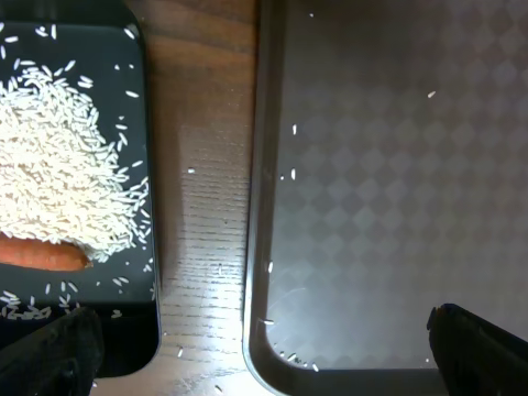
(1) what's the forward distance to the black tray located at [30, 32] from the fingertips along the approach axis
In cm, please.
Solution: 12.2
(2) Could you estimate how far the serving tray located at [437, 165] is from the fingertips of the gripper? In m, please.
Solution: 0.165
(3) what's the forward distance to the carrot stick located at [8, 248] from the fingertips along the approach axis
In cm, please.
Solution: 8.5
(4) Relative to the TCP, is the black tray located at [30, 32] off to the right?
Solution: no
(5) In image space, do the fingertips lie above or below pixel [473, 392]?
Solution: above
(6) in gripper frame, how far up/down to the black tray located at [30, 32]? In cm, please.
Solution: 6.9 up
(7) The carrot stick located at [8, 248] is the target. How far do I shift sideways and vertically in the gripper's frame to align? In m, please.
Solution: 0.134 left, then 0.033 down
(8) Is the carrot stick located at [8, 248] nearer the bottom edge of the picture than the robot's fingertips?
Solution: no
